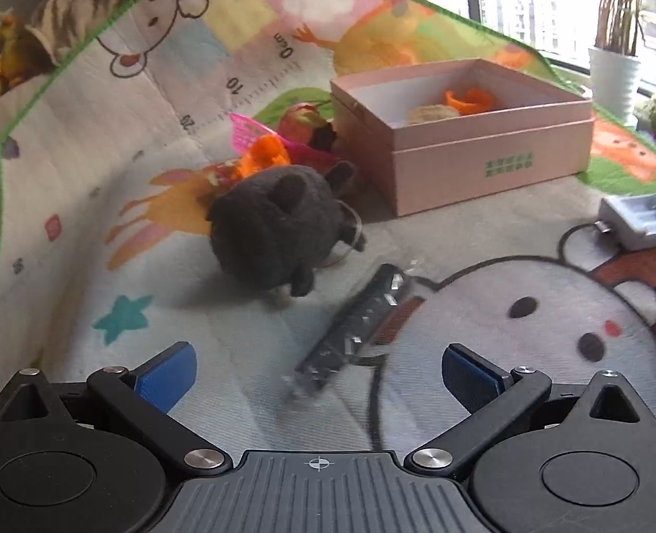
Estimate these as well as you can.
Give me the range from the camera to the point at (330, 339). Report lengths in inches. It's roughly 8.2 inches from the lens.
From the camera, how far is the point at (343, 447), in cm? 15.6 centimeters, roughly.
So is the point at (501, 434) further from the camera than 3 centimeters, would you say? Yes
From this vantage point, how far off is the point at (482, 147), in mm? Roughly 259 millimeters.
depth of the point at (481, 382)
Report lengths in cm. Close to 10.5 centimeters.
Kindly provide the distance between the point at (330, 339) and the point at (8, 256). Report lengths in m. Roughly 0.673 meters.
